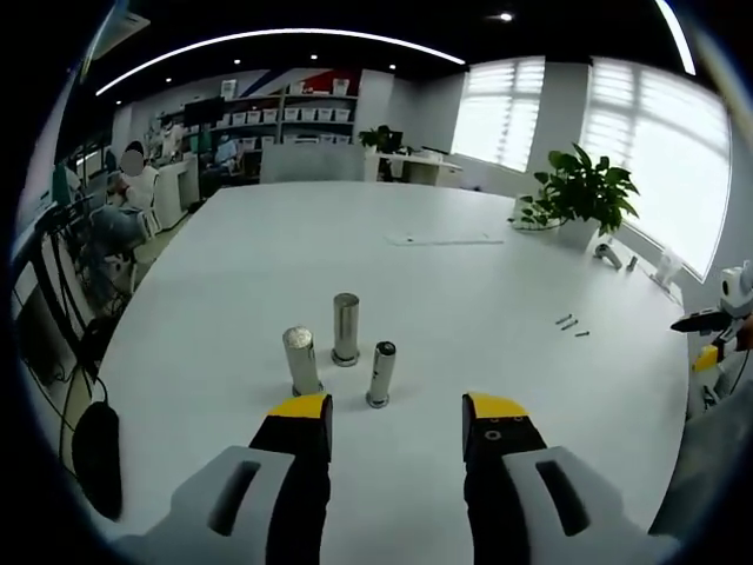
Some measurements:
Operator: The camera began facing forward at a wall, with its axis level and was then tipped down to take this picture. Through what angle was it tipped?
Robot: 33 degrees
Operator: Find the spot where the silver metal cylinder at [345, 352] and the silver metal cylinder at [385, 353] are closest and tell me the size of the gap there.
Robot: 3.4 cm
